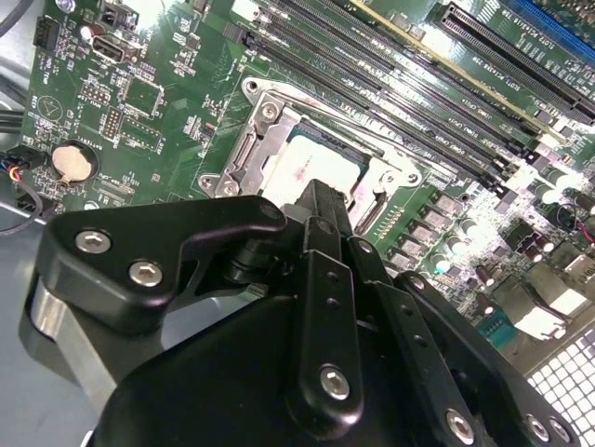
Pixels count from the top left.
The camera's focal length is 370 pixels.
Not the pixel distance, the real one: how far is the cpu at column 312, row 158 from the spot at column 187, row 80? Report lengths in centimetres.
7.1 cm
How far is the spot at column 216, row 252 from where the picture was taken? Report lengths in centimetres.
9.6 cm
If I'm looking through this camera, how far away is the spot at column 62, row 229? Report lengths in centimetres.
6.9 cm
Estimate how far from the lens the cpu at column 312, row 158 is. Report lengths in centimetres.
18.4 cm
